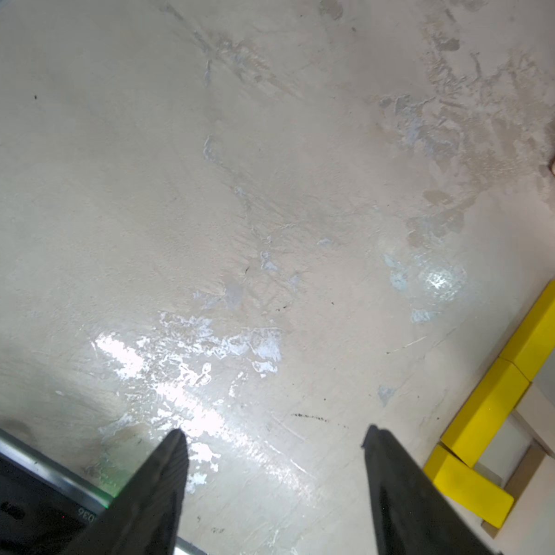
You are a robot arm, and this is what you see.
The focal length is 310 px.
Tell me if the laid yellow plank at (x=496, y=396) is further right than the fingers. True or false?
True.
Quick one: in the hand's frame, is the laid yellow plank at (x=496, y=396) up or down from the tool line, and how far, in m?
Down by 0.128 metres.
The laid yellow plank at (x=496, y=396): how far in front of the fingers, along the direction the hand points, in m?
0.136 metres.
